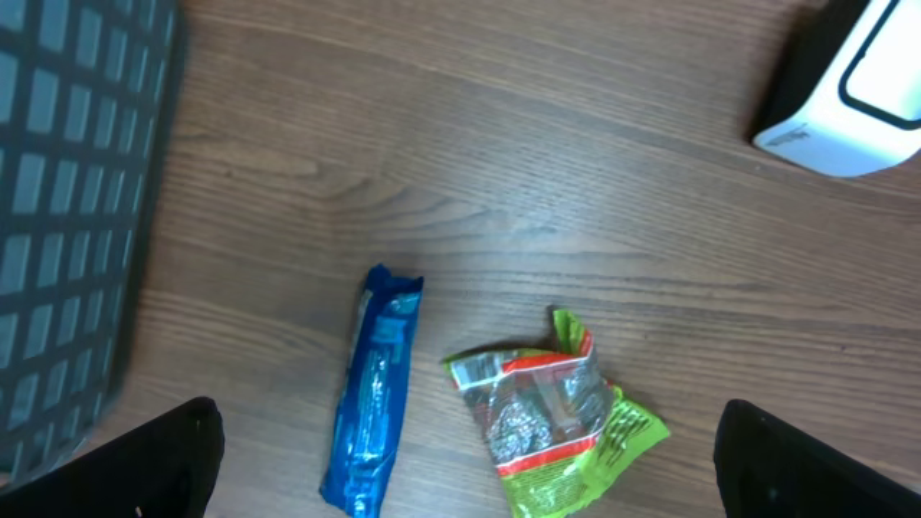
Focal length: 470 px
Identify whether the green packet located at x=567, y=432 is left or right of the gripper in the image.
right
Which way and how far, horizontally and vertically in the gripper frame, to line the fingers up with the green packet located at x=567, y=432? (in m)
right: 0.075 / down: 0.183
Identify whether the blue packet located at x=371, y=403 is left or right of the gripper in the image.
left
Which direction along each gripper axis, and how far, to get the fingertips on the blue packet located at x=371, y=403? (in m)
left: 0.062 / down: 0.160 / forward: 0.176
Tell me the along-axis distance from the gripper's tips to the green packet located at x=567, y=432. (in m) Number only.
0.172
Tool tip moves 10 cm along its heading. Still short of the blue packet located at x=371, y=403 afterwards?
Yes.
